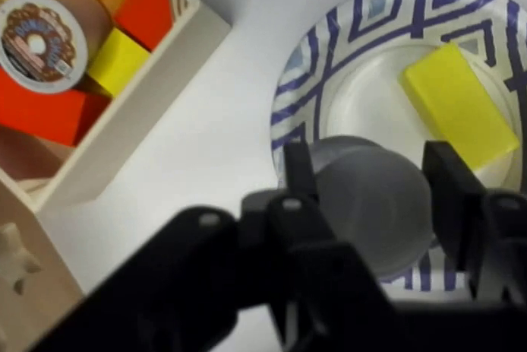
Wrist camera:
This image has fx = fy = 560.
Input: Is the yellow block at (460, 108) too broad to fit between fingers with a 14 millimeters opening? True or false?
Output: true
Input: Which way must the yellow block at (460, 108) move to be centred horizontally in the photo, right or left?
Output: left
